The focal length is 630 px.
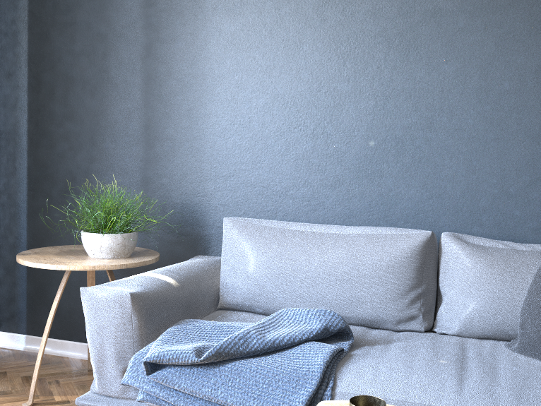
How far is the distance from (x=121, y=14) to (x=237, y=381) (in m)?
1.94

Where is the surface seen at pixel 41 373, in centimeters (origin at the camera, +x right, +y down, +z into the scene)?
(-108, 81, 295)

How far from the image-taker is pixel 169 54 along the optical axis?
9.71 feet

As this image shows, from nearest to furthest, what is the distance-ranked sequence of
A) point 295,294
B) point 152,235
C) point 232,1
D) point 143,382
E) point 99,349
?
point 143,382
point 99,349
point 295,294
point 232,1
point 152,235

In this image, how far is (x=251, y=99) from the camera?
2.85m

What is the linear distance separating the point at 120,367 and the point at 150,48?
157 cm

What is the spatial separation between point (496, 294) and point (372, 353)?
1.65 feet

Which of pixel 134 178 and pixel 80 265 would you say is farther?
pixel 134 178

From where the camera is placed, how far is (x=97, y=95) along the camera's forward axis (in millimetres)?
3088

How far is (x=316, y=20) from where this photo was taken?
274 cm

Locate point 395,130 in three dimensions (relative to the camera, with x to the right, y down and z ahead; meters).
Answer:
(0.53, -0.31, 2.66)

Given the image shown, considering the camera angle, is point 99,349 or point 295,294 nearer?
point 99,349

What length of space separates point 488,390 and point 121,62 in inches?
86.7

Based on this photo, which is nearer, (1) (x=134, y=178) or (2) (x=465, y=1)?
(2) (x=465, y=1)

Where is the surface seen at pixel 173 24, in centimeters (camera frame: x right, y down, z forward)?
(-46, -84, 294)

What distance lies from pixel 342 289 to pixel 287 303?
0.74 feet

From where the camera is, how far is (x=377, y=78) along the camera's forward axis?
267 centimetres

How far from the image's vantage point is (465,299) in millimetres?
2257

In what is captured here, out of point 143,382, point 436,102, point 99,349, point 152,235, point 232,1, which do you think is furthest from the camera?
point 152,235

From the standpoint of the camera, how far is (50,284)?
3233 millimetres

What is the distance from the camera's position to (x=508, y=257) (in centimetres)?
223

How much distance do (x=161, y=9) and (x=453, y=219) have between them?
1.65m

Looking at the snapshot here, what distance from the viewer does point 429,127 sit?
2.62 metres
